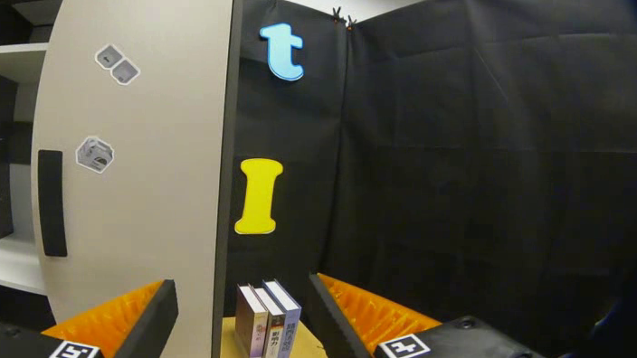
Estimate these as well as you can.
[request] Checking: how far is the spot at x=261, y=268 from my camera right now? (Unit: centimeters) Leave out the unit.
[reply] 111.0
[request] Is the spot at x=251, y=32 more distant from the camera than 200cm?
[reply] No
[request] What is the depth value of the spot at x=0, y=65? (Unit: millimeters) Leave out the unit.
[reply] 242
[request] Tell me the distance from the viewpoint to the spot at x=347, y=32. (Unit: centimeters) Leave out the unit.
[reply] 126.5
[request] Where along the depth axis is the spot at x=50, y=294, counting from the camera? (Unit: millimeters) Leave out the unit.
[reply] 257
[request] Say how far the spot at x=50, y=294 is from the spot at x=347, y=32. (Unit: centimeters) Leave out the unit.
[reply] 154.0
